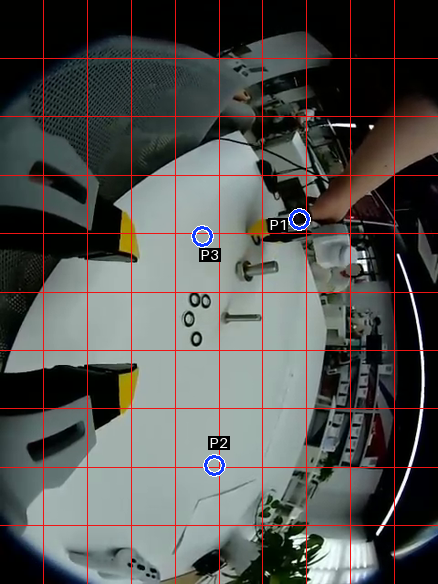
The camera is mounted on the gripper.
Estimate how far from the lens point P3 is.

10.2 in

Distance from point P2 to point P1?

17.7 in

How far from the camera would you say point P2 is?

9.7 in

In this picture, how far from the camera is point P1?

11.1 in

